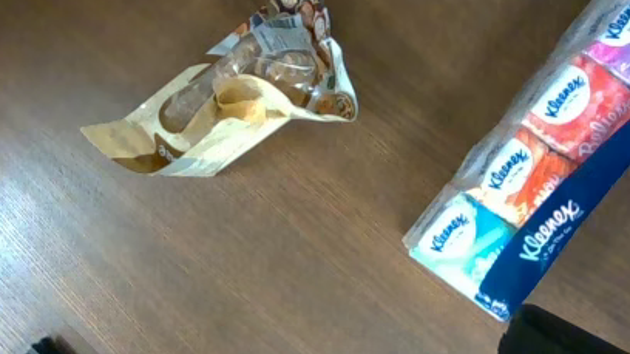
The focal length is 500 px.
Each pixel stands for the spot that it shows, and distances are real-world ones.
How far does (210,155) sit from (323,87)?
92 mm

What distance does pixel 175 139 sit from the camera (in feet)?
1.170

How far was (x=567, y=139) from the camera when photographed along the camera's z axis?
32.8 centimetres

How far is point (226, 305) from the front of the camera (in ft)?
1.328

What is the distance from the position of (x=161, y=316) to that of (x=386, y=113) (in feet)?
0.808

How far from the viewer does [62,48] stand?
0.410 metres

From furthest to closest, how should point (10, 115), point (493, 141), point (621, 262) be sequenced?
point (10, 115) > point (621, 262) > point (493, 141)

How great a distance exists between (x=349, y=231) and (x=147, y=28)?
0.770 feet

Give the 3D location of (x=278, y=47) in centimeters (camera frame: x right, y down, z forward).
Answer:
(-2.6, -9.1, 34.8)

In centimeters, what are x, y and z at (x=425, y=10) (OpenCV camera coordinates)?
(8.2, -12.6, 38.7)

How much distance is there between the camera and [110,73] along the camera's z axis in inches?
16.01

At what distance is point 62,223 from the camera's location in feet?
1.360

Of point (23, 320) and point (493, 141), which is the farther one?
point (23, 320)

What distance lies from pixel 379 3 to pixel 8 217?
0.365m

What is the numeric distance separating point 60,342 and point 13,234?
4.13 inches

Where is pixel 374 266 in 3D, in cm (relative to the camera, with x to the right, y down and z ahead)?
(4.4, 6.8, 39.5)

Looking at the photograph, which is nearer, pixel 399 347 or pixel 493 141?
pixel 493 141

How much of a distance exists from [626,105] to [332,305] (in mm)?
236

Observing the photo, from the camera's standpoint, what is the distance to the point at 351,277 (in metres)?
0.397

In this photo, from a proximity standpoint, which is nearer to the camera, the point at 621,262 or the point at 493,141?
the point at 493,141

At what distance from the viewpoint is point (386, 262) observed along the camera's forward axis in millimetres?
394

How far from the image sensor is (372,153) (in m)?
0.393

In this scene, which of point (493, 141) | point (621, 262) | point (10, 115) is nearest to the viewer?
point (493, 141)
